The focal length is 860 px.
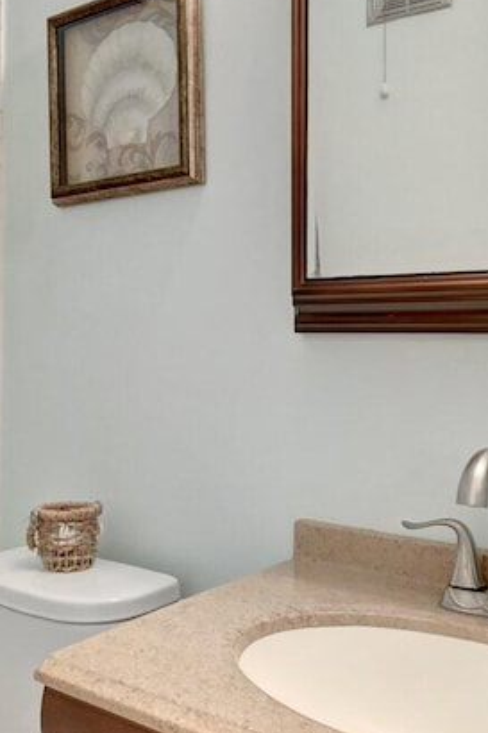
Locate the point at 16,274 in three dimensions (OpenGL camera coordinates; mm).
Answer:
(-485, 201, -1817)

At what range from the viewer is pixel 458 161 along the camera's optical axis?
1.15 metres

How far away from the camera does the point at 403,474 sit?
49.0 inches

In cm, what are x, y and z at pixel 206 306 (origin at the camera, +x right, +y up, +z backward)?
(-6, 11, -147)

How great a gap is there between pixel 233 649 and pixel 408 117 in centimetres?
73

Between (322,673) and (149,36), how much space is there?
108cm

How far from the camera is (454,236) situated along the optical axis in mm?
1154

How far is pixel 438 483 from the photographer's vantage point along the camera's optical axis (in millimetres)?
1212

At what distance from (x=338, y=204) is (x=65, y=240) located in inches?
26.5

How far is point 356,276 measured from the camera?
48.9 inches

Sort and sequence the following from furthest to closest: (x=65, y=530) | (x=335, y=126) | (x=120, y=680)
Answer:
(x=65, y=530) → (x=335, y=126) → (x=120, y=680)

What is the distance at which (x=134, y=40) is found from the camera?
60.1 inches

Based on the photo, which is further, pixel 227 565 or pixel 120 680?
pixel 227 565

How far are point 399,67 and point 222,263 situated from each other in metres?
0.44

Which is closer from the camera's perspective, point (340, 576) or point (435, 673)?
point (435, 673)

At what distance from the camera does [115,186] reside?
157 centimetres

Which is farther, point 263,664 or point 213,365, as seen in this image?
point 213,365

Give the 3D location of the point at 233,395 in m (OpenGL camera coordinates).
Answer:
(-0.02, -0.04, -1.44)

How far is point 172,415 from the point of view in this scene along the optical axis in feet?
5.02

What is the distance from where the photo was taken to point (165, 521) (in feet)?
5.08

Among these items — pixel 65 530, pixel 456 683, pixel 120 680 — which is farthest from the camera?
pixel 65 530

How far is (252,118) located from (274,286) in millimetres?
278

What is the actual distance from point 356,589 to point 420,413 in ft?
0.82
